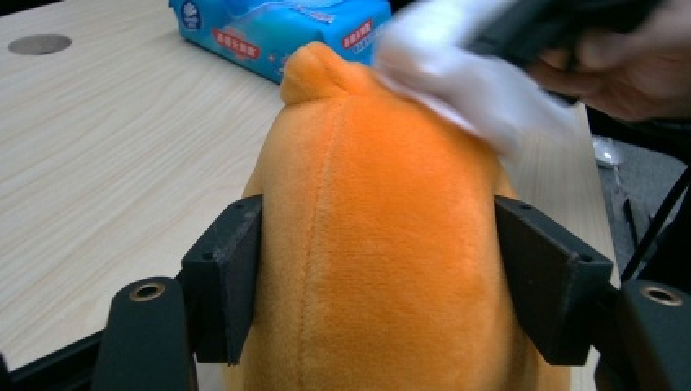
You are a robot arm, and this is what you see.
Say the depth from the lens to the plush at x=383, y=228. 7.8 cm
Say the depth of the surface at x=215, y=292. 6.7 cm
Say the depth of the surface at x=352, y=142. 8.5 cm
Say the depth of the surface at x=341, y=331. 7.2 cm
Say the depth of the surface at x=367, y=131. 8.6 cm
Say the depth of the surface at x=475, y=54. 9.9 cm
